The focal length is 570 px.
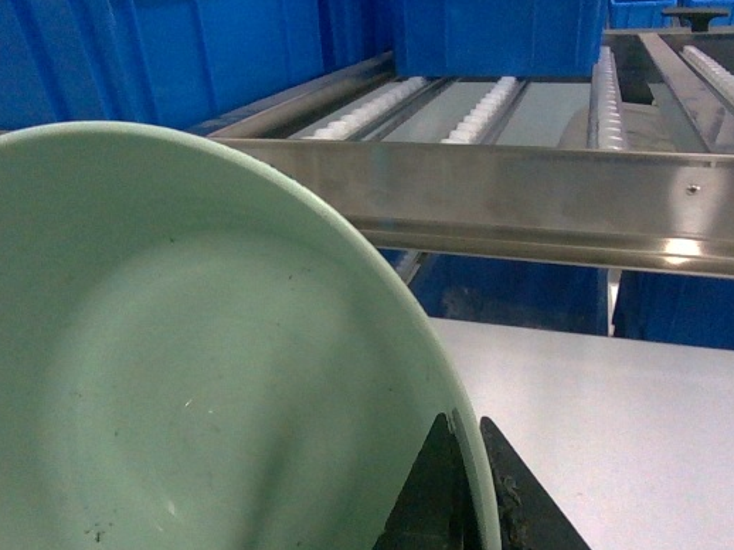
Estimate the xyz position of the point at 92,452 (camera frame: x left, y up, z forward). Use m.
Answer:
(0.062, -0.040, 0.131)

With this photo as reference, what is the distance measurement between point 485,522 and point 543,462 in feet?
1.260

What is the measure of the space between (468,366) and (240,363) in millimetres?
418

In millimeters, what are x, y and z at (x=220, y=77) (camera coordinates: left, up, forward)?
(168, 228, 684)

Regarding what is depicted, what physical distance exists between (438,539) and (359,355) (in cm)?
4.3

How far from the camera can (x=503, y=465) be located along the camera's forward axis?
7.8 centimetres

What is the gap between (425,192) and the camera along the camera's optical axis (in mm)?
501

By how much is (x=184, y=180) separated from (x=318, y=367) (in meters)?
0.044

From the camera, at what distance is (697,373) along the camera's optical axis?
1.560 feet

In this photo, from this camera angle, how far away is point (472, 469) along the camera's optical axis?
0.077 meters

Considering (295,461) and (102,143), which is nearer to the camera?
(102,143)

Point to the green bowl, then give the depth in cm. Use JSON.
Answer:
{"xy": [162, 407], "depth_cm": 12.9}

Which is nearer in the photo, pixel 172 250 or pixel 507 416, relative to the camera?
pixel 172 250

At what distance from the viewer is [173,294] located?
124 mm

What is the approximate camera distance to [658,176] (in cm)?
42.9

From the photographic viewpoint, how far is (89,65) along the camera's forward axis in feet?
1.822

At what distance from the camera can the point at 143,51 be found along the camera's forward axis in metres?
0.565

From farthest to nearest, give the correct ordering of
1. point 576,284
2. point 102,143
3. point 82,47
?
1. point 576,284
2. point 82,47
3. point 102,143
